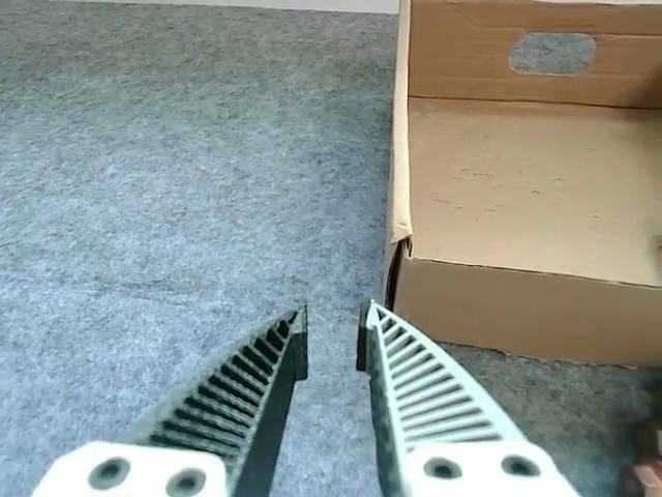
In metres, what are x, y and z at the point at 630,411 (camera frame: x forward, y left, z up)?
(0.179, -0.115, -0.063)

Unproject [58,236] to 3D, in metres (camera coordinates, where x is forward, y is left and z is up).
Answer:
(0.244, 0.142, 0.006)

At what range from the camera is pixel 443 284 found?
0.519ft

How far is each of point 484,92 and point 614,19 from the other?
79mm

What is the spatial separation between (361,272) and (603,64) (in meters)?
0.201

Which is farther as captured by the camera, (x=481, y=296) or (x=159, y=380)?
(x=159, y=380)

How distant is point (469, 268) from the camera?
0.150 m

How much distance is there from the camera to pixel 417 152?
0.276 metres

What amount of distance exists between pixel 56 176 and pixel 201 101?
0.333 ft

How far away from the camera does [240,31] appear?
376 millimetres

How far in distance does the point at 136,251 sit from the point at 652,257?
9.95 inches

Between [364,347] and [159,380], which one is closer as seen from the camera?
[364,347]

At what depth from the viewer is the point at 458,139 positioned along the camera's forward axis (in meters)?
0.282

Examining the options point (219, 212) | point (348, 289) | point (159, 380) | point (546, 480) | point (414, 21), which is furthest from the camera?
point (414, 21)

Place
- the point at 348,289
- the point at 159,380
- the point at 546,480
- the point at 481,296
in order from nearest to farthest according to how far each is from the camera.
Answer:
the point at 546,480, the point at 481,296, the point at 159,380, the point at 348,289

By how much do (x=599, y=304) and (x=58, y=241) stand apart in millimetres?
247

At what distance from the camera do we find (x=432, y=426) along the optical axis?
0.086 m

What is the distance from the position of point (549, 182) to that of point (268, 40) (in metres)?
0.237

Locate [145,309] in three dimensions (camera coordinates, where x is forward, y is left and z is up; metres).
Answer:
(0.215, 0.085, -0.028)

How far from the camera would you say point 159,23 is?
0.389 metres

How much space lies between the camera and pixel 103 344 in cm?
20.4

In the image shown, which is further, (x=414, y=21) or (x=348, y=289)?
(x=414, y=21)

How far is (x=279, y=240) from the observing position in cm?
23.8
